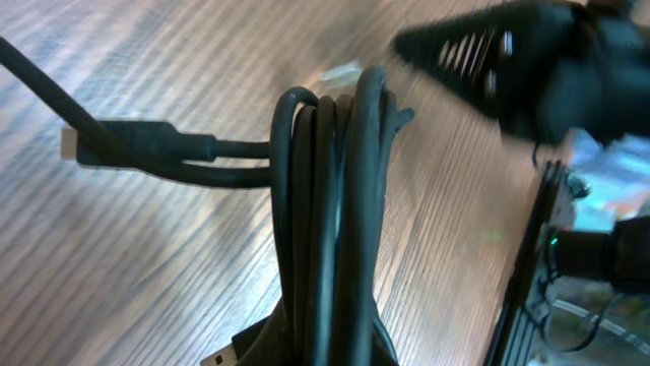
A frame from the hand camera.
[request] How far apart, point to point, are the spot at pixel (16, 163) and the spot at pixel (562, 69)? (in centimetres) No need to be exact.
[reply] 27
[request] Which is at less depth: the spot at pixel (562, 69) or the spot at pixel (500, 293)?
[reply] spot at pixel (562, 69)
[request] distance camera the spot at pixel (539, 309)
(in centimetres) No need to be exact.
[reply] 41
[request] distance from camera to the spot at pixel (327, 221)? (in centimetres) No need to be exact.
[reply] 7
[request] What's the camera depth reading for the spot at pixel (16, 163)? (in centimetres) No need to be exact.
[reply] 16
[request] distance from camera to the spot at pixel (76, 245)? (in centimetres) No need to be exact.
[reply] 17
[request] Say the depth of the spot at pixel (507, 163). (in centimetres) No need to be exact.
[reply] 44
